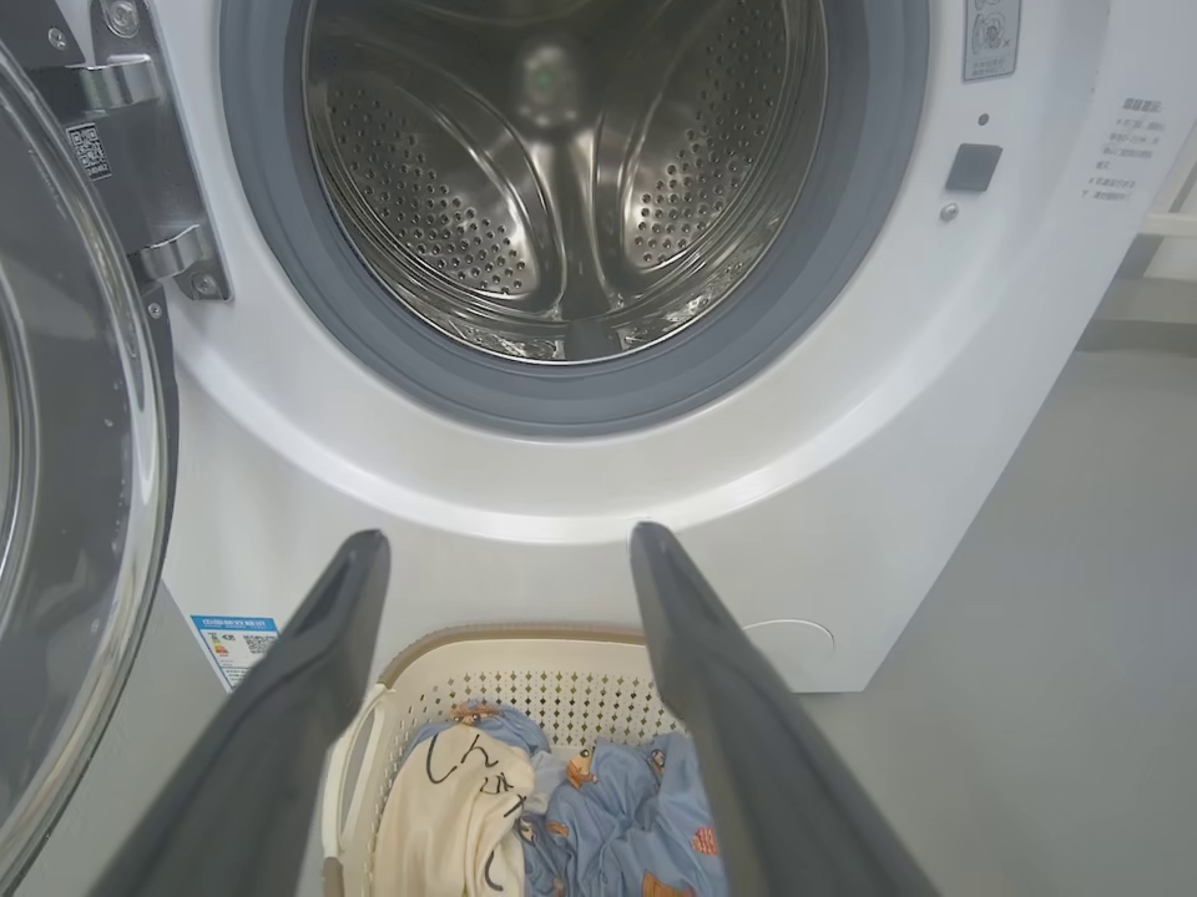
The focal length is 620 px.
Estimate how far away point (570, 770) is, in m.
0.467
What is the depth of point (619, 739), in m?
0.511
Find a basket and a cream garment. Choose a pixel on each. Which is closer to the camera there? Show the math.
Basket: at (569, 674), depth ≈ 48.1 cm
Cream garment: at (447, 851), depth ≈ 38.0 cm
Compare the depths: 38.0 < 48.1
Closer to the camera: cream garment
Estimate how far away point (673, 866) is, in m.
0.382
